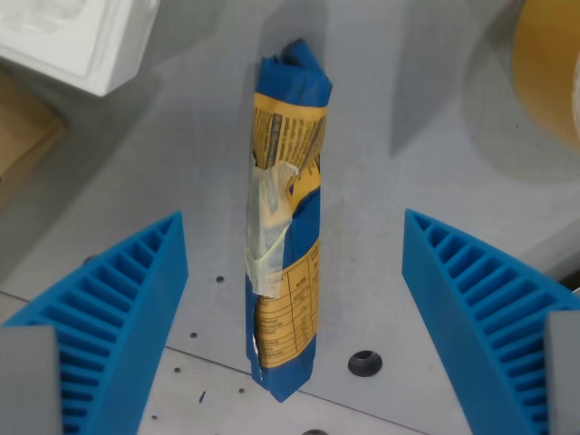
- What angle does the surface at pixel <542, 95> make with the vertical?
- Around 0 degrees.
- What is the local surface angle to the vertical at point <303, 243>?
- Around 35 degrees.
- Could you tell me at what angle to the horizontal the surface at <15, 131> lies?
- Around 89 degrees.
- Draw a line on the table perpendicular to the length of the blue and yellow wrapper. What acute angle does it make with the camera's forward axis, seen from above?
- Around 89 degrees.
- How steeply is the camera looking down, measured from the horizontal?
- Around 63 degrees.
